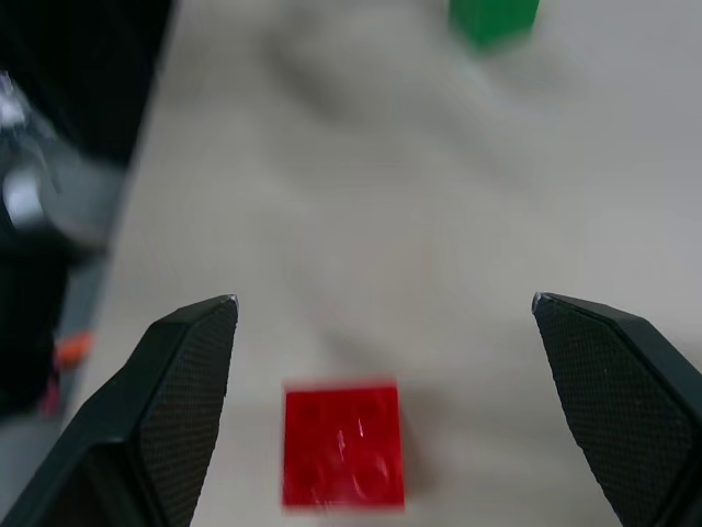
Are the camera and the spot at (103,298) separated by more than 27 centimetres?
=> no
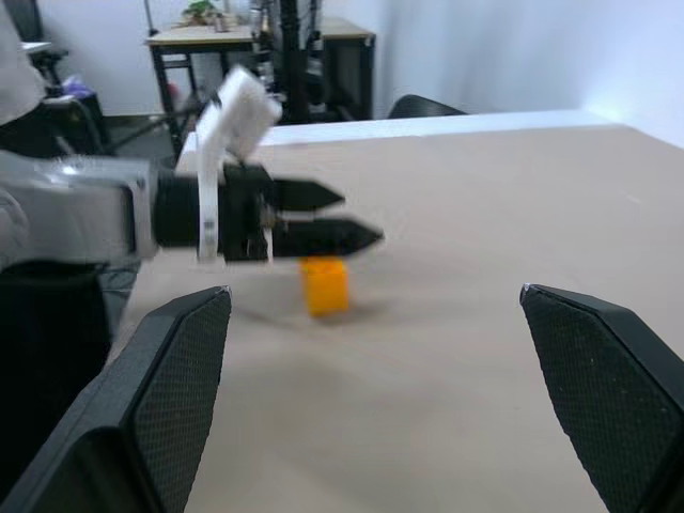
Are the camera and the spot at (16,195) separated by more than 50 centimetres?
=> no
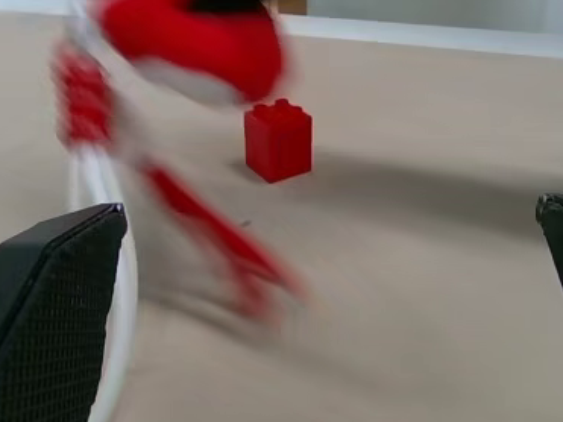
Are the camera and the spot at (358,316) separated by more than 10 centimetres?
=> yes
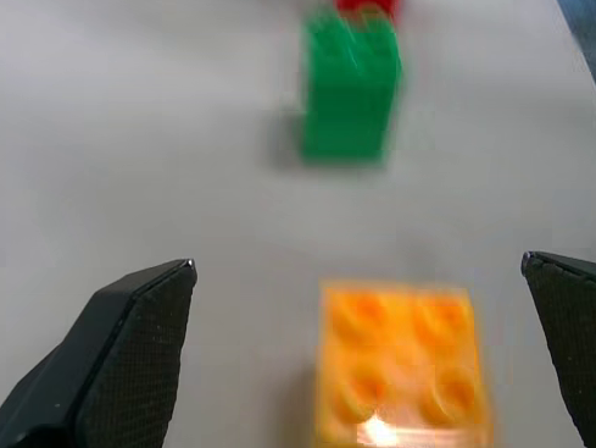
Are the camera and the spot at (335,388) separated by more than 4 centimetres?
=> yes
